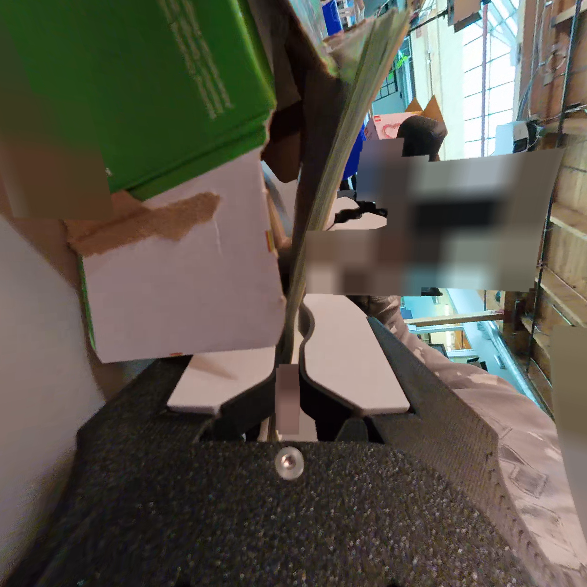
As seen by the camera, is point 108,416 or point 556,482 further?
point 556,482

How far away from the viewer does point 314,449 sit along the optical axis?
0.168 ft

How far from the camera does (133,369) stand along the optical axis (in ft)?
0.351

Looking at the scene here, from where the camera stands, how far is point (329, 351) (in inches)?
3.14

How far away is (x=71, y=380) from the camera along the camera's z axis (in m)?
0.087

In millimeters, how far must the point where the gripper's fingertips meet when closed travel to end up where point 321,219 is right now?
61

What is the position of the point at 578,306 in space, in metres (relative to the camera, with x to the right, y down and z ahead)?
(4.449, 0.203, 3.843)

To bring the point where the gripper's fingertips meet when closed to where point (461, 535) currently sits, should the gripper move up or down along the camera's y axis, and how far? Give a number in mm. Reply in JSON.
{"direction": "down", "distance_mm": 49}

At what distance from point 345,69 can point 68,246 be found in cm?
11.0

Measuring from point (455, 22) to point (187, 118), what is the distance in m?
3.375

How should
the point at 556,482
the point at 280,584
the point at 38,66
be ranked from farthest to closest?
the point at 556,482 → the point at 38,66 → the point at 280,584

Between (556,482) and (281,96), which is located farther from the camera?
(556,482)

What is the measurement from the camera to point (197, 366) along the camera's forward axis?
0.074m

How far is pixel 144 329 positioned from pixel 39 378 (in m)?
0.037

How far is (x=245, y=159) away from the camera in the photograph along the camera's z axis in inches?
2.40

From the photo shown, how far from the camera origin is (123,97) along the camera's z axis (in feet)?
0.198

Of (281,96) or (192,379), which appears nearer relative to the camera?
(192,379)

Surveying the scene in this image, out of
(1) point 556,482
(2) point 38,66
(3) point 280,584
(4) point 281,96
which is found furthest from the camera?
(1) point 556,482

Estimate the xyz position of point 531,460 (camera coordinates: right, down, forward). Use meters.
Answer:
(0.280, 0.197, 0.290)

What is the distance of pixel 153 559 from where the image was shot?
1.48 inches

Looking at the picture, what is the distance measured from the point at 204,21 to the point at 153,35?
12 millimetres

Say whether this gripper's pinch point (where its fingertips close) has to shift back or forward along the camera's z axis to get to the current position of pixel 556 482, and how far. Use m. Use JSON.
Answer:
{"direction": "forward", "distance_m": 0.127}

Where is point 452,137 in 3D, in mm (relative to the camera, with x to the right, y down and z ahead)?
(3173, -3130, 4929)

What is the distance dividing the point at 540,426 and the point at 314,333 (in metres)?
0.430

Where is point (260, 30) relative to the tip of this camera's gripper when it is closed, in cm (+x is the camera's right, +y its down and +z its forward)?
(-0.6, -5.0, -8.8)

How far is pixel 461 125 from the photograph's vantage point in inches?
196.64

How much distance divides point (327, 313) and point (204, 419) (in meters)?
0.056
